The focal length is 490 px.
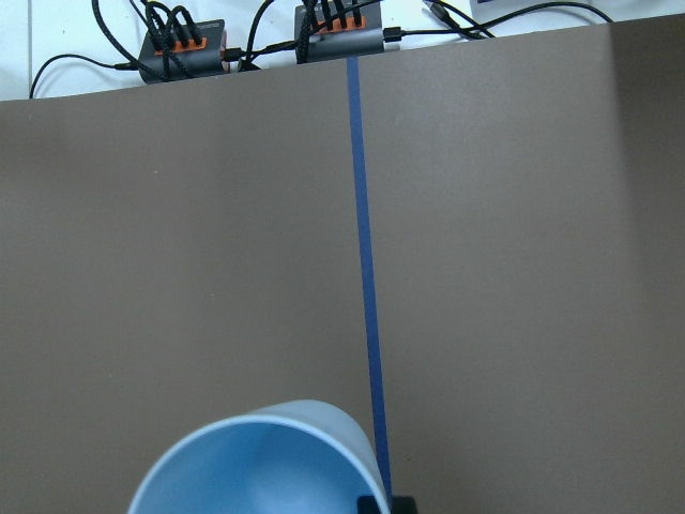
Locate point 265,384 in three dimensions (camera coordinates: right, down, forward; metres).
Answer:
(-0.064, 0.109, 0.415)

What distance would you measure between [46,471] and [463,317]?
1.267 feet

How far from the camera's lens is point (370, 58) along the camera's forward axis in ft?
1.412

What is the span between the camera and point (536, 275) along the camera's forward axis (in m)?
0.396

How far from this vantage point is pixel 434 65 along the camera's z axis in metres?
0.423

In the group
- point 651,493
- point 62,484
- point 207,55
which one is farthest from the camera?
point 207,55

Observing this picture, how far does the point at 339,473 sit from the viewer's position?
0.789 ft

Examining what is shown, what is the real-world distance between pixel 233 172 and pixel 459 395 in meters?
0.268

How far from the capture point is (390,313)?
408 millimetres

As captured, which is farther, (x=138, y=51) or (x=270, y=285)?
(x=138, y=51)

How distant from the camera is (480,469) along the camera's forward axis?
38.8 centimetres

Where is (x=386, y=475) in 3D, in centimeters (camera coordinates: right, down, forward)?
(3.5, 17.7, 39.6)

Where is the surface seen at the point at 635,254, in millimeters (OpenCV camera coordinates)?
(231, -1, 389)

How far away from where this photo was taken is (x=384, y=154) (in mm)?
421

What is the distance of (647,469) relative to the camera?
374 millimetres

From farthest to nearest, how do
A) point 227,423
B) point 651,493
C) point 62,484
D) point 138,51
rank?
point 138,51 > point 62,484 > point 651,493 > point 227,423

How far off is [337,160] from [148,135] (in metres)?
0.176

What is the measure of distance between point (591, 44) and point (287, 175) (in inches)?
10.86

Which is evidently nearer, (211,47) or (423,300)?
(423,300)

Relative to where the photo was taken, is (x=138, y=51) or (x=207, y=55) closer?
(x=207, y=55)

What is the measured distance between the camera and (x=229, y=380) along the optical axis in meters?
0.419

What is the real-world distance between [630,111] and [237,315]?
0.366m

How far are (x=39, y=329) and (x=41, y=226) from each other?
0.308 feet
